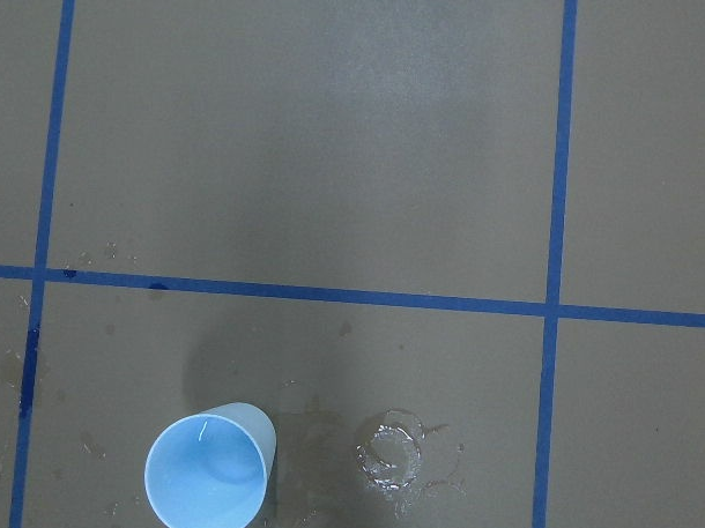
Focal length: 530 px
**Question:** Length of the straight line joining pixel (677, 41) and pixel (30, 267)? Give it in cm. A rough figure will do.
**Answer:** Approx. 53 centimeters

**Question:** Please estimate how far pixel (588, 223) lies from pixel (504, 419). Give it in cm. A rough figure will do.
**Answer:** Approx. 16 centimeters

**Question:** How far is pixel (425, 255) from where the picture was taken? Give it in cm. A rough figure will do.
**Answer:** Approx. 41 centimeters

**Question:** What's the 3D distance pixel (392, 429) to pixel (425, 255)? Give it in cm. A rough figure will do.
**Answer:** Approx. 13 centimeters

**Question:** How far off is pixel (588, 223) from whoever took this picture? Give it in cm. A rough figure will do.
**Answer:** Approx. 40 centimeters

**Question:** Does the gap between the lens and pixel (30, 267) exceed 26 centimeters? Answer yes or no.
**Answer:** Yes

